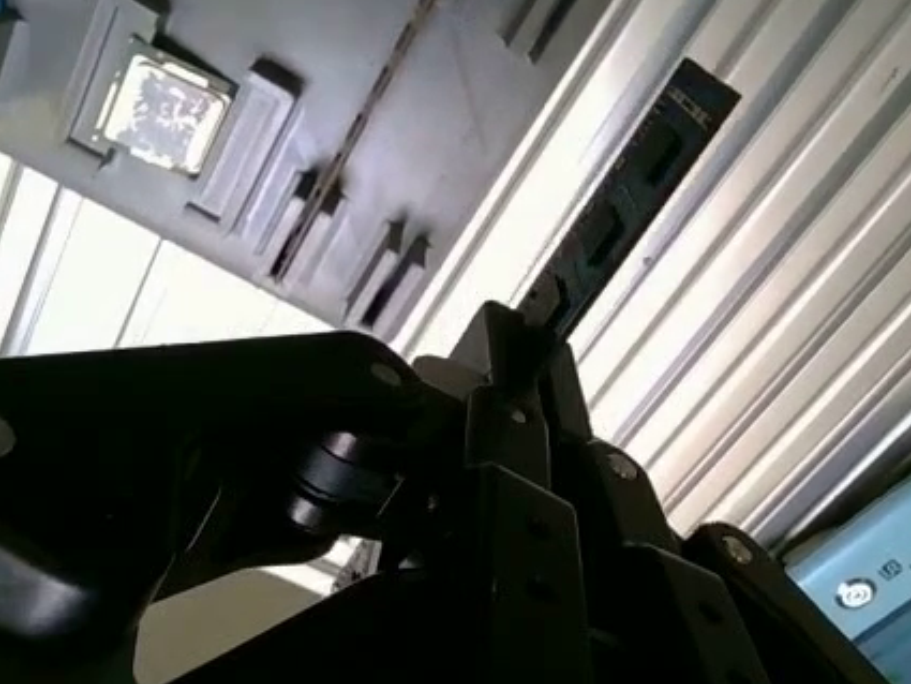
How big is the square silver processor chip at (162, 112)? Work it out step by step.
Actual size ≈ 3.5 cm
Edge pixels: (141, 159), (186, 64)
Size in pixels = √((186 − 141)² + (159 − 64)²) = 105 px
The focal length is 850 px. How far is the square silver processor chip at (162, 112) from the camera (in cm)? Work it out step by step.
Depth = focal length × actual size ÷ size in pixels = 850 × 3.5 ÷ 105 = 28.3 cm
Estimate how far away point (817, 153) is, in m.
0.30
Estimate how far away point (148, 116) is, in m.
0.28
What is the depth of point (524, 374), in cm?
13.4
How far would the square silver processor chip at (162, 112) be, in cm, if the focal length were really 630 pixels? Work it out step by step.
Depth = focal length × actual size ÷ size in pixels = 630 × 3.5 ÷ 105 = 21.0 cm
